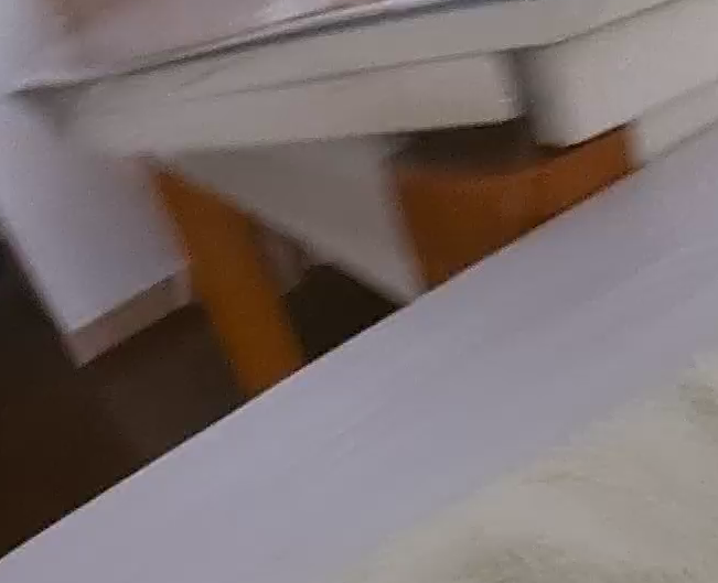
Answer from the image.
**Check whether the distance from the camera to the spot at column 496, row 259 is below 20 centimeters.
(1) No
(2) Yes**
(1)

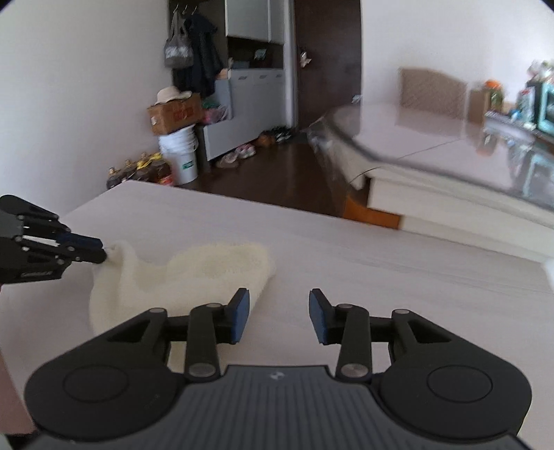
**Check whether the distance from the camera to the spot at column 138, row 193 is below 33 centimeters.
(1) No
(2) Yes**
(1)

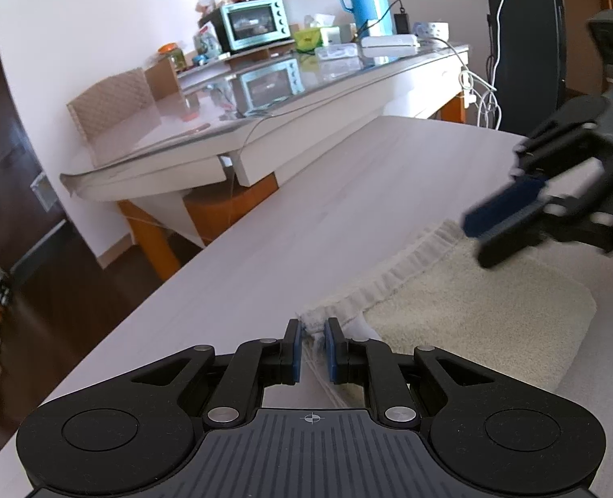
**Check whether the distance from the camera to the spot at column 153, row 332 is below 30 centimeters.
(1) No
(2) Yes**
(2)

